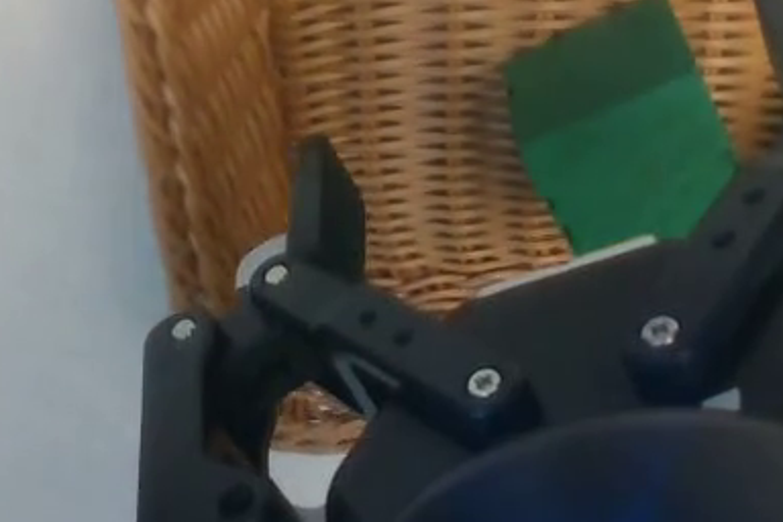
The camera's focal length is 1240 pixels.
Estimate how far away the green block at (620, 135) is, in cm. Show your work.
Real span ≈ 4.7 cm
Edges: (531, 174), (708, 97)
Span in pixels = √((708 - 531)² + (174 - 97)²) = 193 px
Distance = focal length · real span / span in pixels = 1240 · 4.7 / 193 = 30.2 cm
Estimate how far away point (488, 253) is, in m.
0.400
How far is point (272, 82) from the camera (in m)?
0.365
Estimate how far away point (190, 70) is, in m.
0.319
